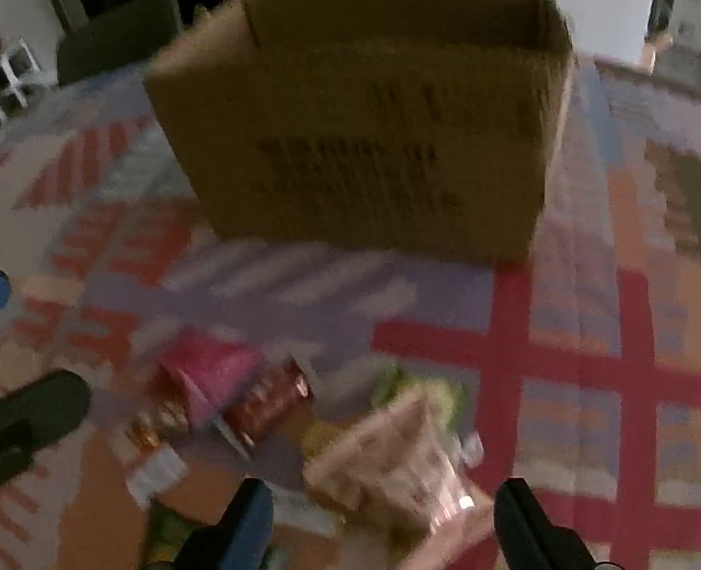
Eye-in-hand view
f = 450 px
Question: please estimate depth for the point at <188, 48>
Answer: Around 25.9 cm.

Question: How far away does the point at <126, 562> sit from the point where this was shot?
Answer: About 20.1 cm from the camera.

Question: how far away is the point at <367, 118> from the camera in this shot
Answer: About 21.8 cm.

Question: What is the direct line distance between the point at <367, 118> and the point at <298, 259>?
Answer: That's roughly 12.7 cm.

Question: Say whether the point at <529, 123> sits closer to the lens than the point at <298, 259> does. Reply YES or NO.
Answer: YES

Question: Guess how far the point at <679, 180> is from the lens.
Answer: Around 32.7 cm.

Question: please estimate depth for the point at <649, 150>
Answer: Approximately 35.7 cm.

